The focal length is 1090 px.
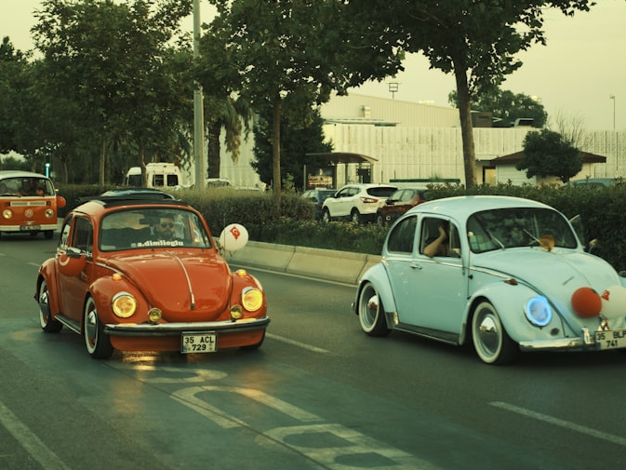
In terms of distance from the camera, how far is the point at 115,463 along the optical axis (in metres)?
6.63

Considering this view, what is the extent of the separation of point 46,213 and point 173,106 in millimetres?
7015

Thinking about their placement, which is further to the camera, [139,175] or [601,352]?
[139,175]

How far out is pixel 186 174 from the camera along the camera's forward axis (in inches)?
3058

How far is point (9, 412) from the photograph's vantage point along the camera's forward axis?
8.16m

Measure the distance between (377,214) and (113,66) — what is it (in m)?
12.5

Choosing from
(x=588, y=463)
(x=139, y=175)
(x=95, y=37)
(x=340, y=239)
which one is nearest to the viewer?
(x=588, y=463)

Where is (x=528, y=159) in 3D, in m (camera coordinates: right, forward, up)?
(13.08, 66.12, 4.57)

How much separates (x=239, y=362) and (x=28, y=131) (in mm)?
49509

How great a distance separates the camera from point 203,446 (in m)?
7.05

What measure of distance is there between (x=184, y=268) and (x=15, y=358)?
1890 millimetres

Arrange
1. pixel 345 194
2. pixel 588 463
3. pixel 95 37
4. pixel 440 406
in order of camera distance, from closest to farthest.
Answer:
1. pixel 588 463
2. pixel 440 406
3. pixel 95 37
4. pixel 345 194

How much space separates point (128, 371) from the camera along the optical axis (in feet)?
33.0

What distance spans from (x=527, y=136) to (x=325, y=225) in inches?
1761

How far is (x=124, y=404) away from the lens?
8483mm

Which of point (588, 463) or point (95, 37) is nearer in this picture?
point (588, 463)

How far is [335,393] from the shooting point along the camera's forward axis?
8902mm

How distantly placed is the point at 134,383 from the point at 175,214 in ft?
9.36

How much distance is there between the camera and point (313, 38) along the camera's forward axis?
2267 cm

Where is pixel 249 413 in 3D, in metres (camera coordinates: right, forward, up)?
(-0.47, 8.07, -1.32)

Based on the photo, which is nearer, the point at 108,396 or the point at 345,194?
the point at 108,396

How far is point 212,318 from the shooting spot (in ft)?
34.1

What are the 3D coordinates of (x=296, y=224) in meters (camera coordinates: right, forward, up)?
(-0.39, 25.67, 0.24)
